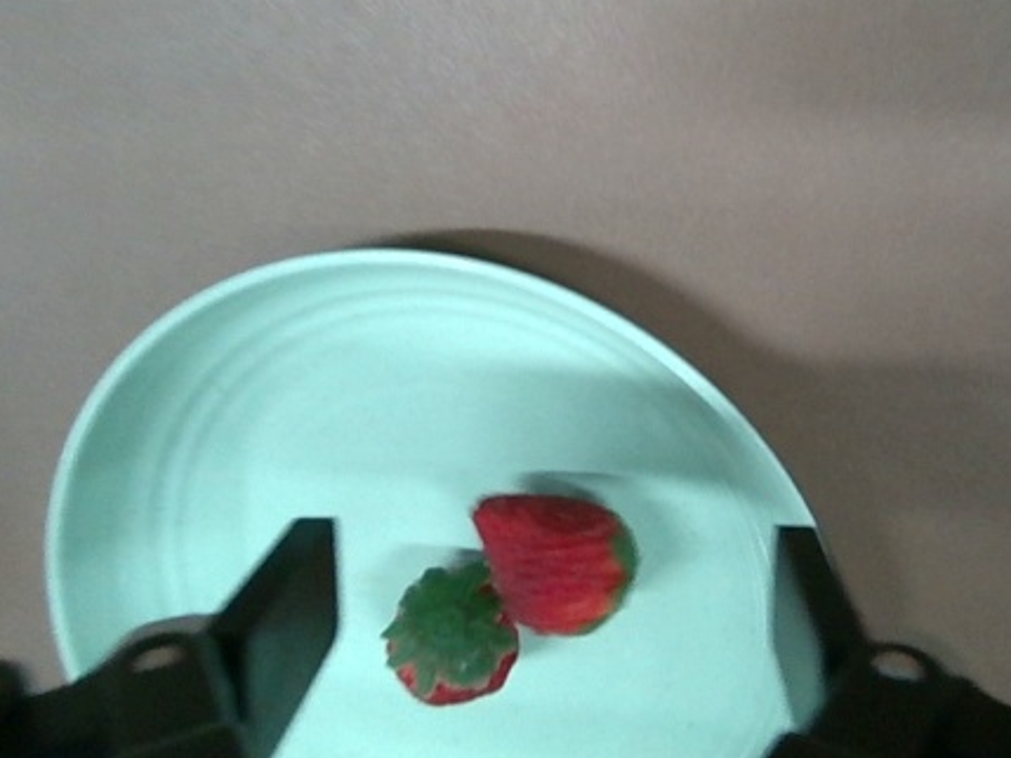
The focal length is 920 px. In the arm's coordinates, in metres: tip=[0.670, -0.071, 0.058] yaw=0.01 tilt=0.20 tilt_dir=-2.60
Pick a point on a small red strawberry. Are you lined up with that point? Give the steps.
Small red strawberry: pixel (562, 554)
Spot straight below the gripper: (609, 464)
Error right in the image ≈ -0.008 m
Error up in the image ≈ -0.014 m
Image right, in the arm's axes = (cos(yaw), sin(yaw)) = (cos(0.01), sin(0.01)) = (1.000, 0.010)
Image up, in the arm's axes = (-sin(yaw), cos(yaw)) = (-0.010, 1.000)
Move = error right * image right + error up * image up = -0.008 * (1.000, 0.010) + (-0.014) * (-0.010, 1.000) = (-0.008, -0.014) m
Goal = tip + move = (0.670, -0.071) + (-0.008, -0.014) = (0.662, -0.085) m
Length of the move = sqrt((-0.008)^2 + (-0.014)^2) = 0.016 m
Lined up (within 0.02 m)? 0.016 < 0.02, so yes
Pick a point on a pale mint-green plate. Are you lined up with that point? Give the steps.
Pale mint-green plate: pixel (378, 389)
Spot straight below the gripper: (609, 464)
Error right in the image ≈ -0.058 m
Error up in the image ≈ 0.017 m
Image right, in the arm's axes = (cos(yaw), sin(yaw)) = (cos(0.01), sin(0.01)) = (1.000, 0.010)
Image up, in the arm's axes = (-sin(yaw), cos(yaw)) = (-0.010, 1.000)
Move = error right * image right + error up * image up = -0.058 * (1.000, 0.010) + 0.017 * (-0.010, 1.000) = (-0.058, 0.016) m
Goal = tip + move = (0.670, -0.071) + (-0.058, 0.016) = (0.612, -0.055) m
Length of the move = sqrt((-0.058)^2 + 0.016^2) = 0.060 m
Lined up (within 0.02 m)? 0.060 >= 0.02, so no
